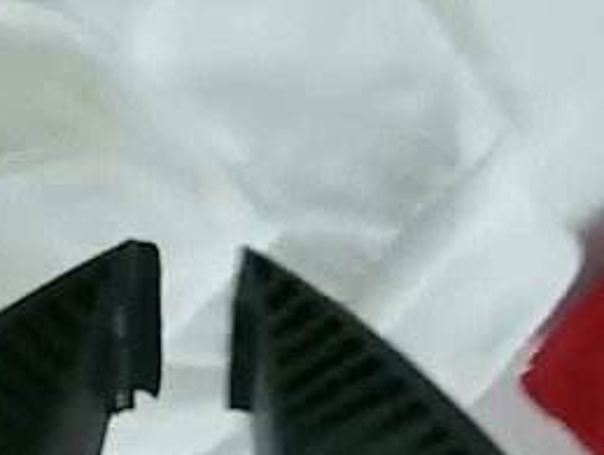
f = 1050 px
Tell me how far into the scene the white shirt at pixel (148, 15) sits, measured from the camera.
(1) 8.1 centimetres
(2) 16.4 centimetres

2

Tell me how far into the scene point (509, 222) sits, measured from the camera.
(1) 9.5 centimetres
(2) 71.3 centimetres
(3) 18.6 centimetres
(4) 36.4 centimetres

3

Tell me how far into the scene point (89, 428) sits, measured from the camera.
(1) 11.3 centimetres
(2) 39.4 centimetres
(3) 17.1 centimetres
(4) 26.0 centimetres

1

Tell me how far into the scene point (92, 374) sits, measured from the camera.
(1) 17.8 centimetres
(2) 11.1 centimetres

2

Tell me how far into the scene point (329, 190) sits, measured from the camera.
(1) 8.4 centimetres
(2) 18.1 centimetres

2

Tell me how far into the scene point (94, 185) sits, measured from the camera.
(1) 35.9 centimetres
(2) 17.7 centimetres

2

